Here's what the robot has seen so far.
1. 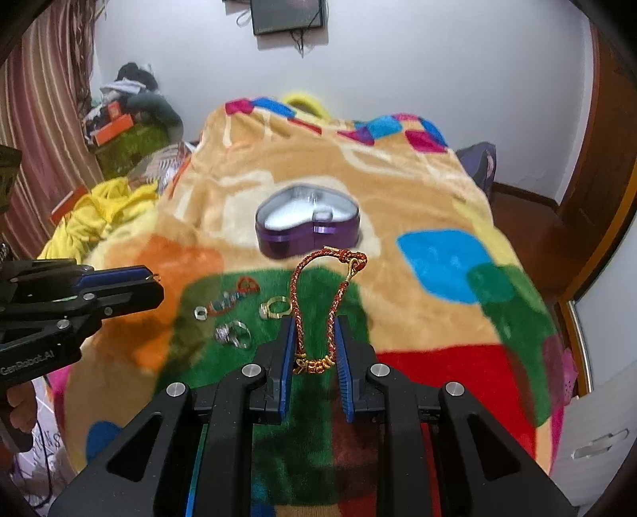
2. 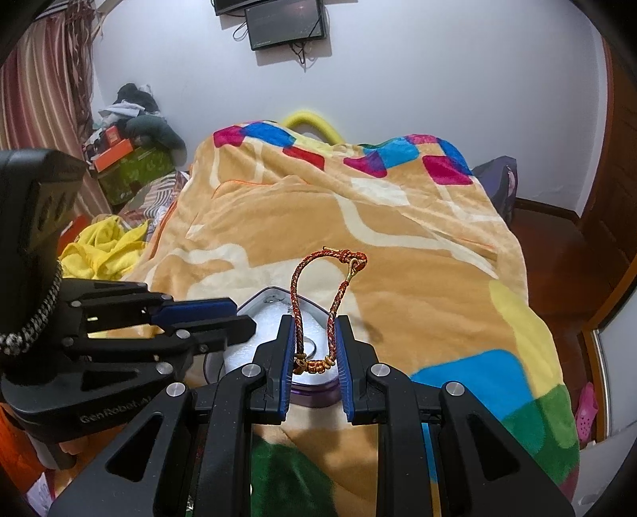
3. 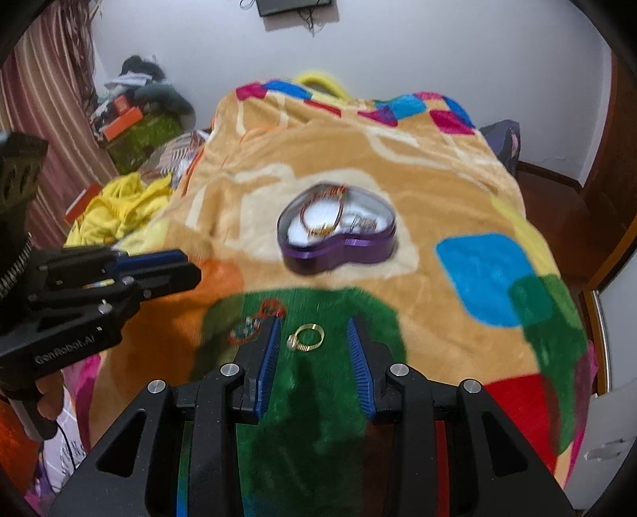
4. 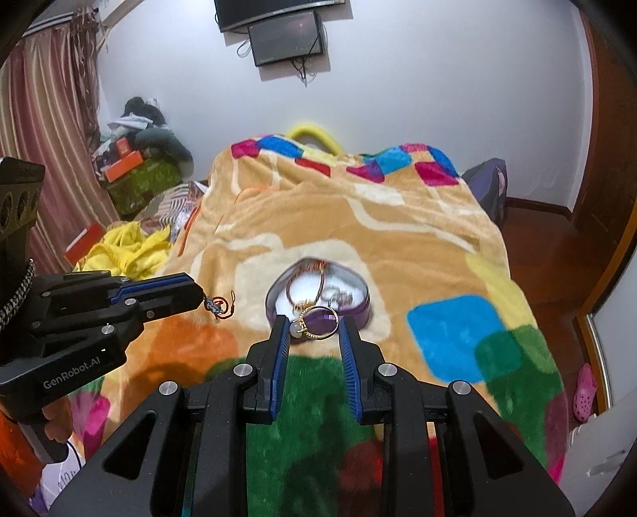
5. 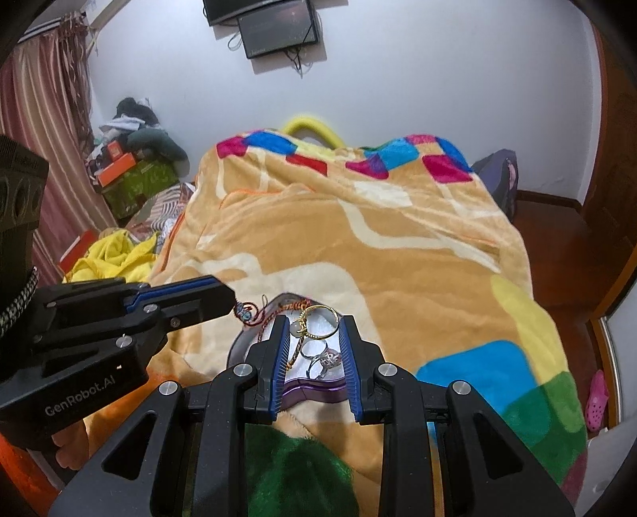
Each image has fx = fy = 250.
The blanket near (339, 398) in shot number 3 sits 5 in from the camera.
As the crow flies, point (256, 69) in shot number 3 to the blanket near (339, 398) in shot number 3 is 64 in.
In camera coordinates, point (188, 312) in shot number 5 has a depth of 4 in.
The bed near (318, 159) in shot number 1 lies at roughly 14 in from the camera.
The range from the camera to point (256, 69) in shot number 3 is 44 in.
